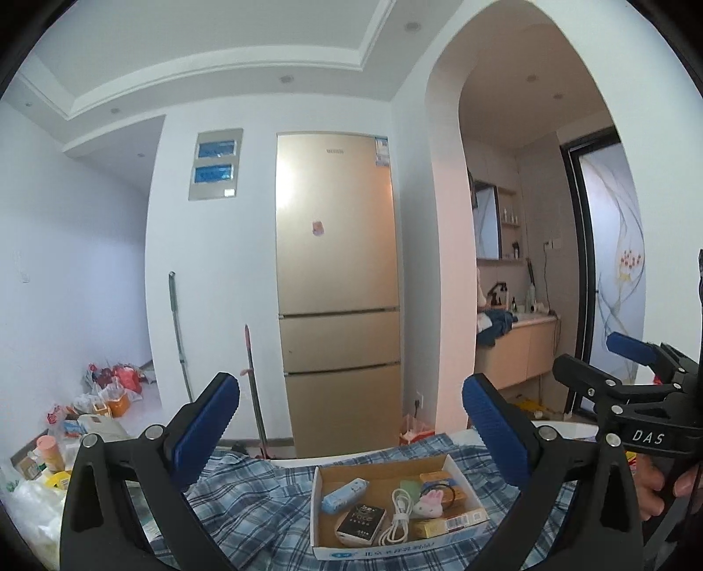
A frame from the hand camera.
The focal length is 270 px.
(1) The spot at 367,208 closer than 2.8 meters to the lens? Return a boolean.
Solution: True
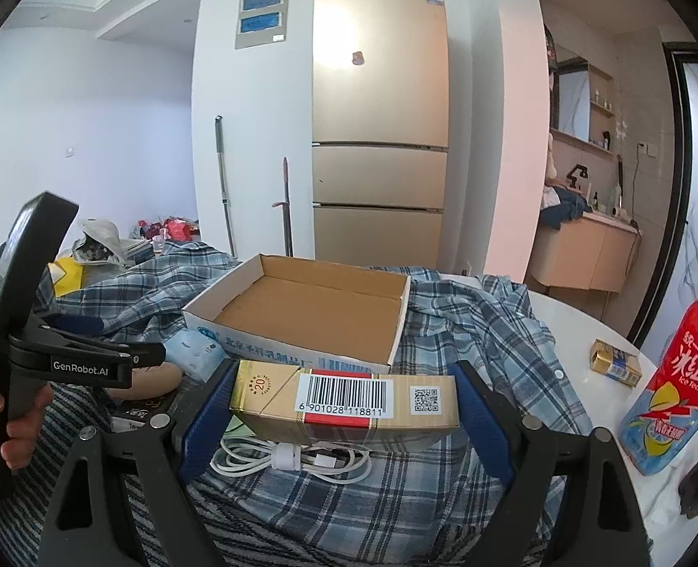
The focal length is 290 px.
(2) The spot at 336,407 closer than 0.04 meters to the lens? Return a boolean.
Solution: False
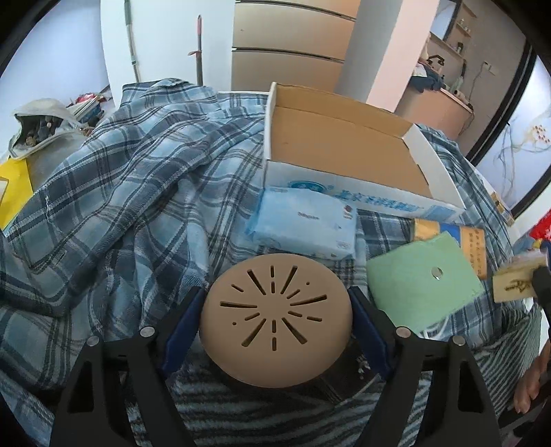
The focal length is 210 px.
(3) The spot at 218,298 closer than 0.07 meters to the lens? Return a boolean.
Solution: False
